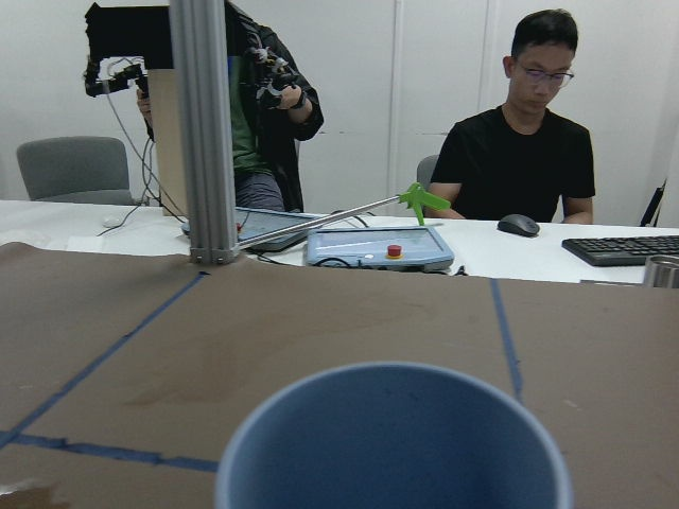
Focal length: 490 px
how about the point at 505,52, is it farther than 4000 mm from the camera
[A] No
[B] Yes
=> A
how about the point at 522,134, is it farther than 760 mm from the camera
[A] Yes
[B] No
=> A
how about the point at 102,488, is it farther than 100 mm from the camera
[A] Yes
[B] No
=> A
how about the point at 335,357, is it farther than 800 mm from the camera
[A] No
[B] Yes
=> A
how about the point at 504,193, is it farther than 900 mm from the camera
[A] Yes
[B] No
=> A
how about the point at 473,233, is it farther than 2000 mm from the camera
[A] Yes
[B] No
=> B
